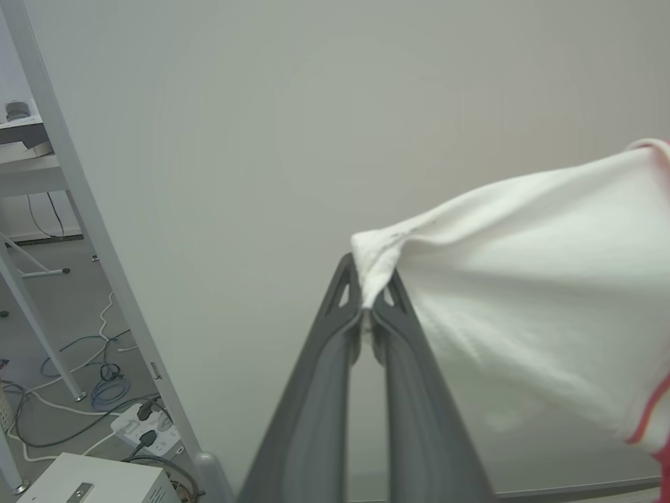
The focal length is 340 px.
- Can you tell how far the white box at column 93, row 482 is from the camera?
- about 65.5 cm
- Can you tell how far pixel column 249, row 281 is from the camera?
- about 43.7 cm
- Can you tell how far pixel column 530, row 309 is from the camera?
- about 13.5 cm
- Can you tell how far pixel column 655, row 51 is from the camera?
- about 28.2 cm
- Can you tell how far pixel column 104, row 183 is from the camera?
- about 40.4 cm
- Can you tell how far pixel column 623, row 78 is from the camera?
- about 29.4 cm
